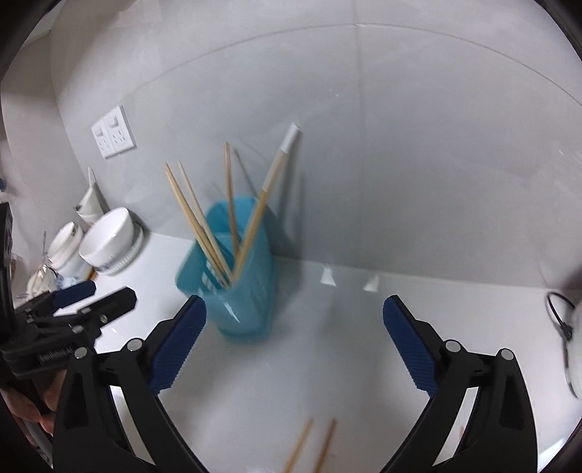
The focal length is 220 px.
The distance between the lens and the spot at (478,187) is 177mm.
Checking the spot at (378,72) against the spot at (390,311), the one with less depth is the spot at (390,311).
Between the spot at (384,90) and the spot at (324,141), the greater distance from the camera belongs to the spot at (324,141).
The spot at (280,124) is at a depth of 216mm.
